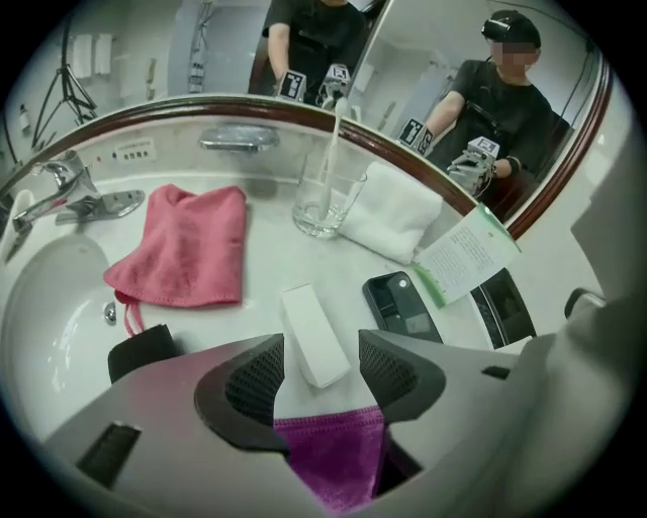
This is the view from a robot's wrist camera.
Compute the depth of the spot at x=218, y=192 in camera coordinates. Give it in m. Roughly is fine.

Approximately 0.17 m.

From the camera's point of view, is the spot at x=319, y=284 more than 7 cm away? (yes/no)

Yes

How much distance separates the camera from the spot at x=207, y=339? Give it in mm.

That's 103 mm.

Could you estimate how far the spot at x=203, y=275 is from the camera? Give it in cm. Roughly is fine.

Somewhere near 12 cm.

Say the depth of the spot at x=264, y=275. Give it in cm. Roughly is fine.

16 cm from the camera.

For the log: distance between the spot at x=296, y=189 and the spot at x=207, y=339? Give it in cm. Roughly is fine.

They're about 26 cm apart.

